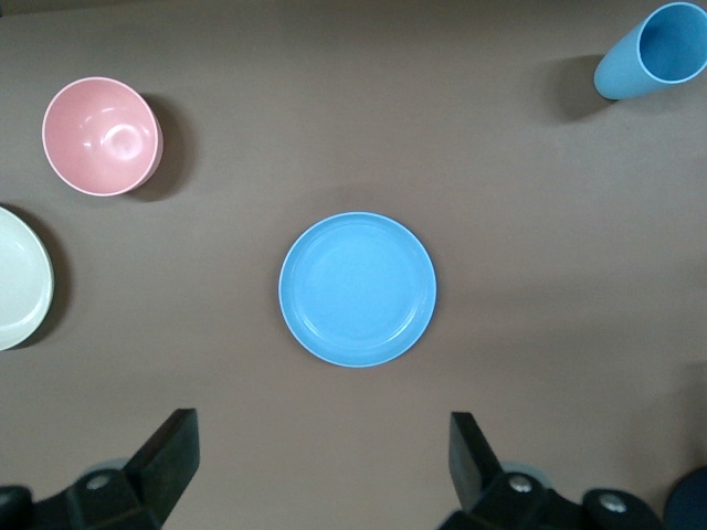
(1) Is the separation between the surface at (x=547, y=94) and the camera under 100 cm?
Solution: yes
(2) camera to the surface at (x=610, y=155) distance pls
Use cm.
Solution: roughly 54.0 cm
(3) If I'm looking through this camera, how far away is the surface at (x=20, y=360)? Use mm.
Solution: roughly 578 mm
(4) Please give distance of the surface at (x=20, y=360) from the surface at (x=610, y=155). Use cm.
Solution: roughly 82.8 cm
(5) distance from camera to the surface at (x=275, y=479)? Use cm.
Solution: roughly 59.3 cm
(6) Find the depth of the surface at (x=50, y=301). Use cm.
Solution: roughly 54.5 cm
